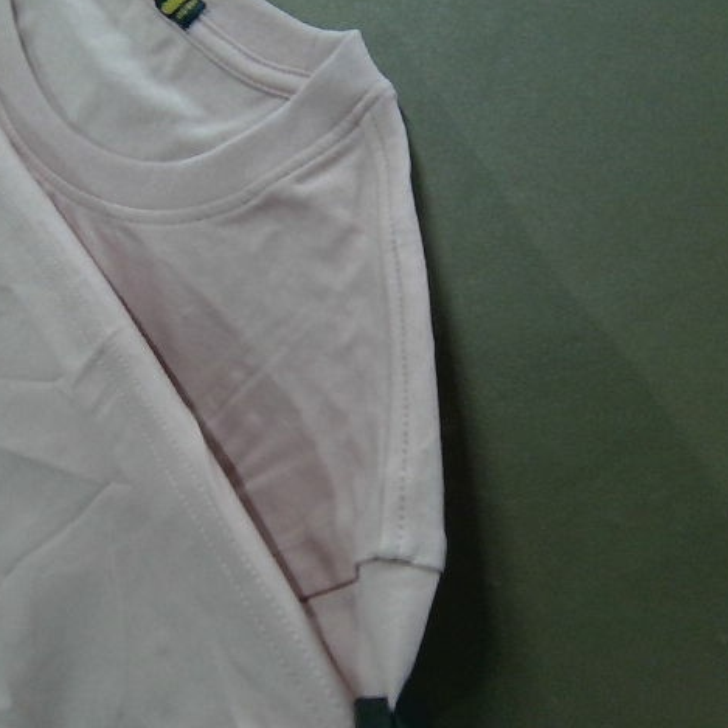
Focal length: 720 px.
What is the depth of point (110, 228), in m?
0.245
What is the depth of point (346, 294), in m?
0.218
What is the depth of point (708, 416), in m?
0.186
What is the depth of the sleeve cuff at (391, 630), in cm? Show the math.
Real size ≈ 1.7 cm
Endpoints: (358, 622), (421, 639)
Apparent size = √((421 − 358)² + (639 − 622)²) = 65 px
Depth = focal length × real size / apparent size = 720 × 1.7 / 65 = 18.8 cm
